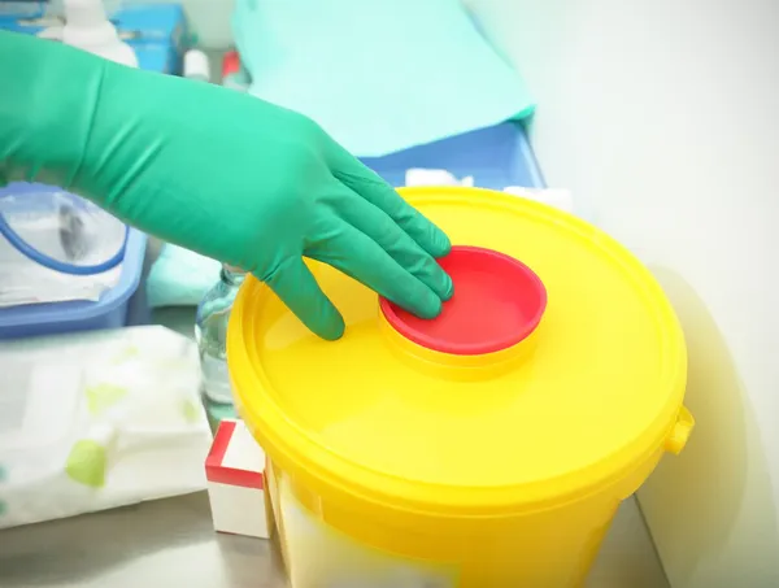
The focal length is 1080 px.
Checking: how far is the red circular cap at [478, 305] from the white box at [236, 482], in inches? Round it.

The red circular cap at [478, 305] and the white box at [236, 482] sit about 6 in from each other.

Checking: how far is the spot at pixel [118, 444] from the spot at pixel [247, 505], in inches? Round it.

The spot at pixel [118, 444] and the spot at pixel [247, 505] sit about 3 in from each other.

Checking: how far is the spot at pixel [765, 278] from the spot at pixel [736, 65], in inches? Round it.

The spot at pixel [765, 278] and the spot at pixel [736, 65] sit about 4 in from each other.

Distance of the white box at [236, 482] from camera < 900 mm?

Yep

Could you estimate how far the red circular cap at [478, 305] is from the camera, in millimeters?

In camera coordinates, the red circular cap at [478, 305] has a depth of 528 mm.

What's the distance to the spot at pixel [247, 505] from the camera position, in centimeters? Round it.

The spot at pixel [247, 505] sits 56 cm from the camera.

